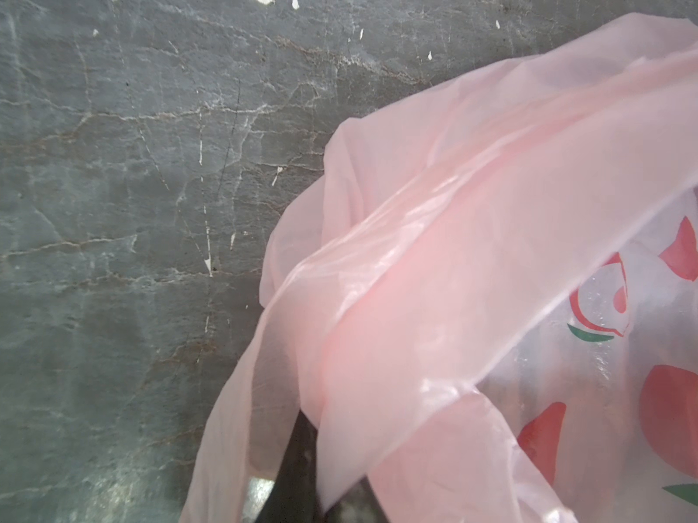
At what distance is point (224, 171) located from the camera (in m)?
0.11

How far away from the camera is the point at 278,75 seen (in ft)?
0.41

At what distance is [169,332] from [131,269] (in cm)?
2.5

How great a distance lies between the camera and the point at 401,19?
0.498ft

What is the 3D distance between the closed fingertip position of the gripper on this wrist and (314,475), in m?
0.03

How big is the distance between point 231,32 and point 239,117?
0.118 feet

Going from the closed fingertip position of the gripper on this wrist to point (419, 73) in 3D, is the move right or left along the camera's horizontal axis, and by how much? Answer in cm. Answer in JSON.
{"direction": "right", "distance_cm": 4.5}

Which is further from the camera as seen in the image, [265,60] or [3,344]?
[265,60]

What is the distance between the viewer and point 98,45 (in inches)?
3.86

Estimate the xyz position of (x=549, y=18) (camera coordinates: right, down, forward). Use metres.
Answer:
(0.128, -0.146, 0.196)

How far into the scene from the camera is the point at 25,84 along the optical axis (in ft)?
0.29

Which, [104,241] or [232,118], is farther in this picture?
[232,118]

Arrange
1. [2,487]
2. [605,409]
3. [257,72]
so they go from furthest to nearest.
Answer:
1. [605,409]
2. [257,72]
3. [2,487]

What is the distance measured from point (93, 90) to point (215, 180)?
0.05 m

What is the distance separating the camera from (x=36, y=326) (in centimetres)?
8.6

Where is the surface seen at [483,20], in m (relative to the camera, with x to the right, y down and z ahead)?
(0.077, -0.131, 0.174)

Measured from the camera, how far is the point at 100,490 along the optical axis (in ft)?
0.29

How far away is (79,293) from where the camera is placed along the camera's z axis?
9.1 centimetres

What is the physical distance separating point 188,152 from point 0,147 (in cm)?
5.8

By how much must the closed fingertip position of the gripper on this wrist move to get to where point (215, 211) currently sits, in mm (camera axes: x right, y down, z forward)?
(-42, -66, 14)

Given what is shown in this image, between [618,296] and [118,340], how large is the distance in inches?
9.47

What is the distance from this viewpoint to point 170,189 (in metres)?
0.10

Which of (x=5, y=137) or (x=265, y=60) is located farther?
(x=265, y=60)

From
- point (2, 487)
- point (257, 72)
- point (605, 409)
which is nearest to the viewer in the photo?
point (2, 487)

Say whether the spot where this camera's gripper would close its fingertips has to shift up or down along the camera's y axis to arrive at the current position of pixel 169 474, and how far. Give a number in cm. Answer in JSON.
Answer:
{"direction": "down", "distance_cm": 2.0}

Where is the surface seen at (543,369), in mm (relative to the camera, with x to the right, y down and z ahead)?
(94, 49, 155)

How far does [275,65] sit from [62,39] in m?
0.08
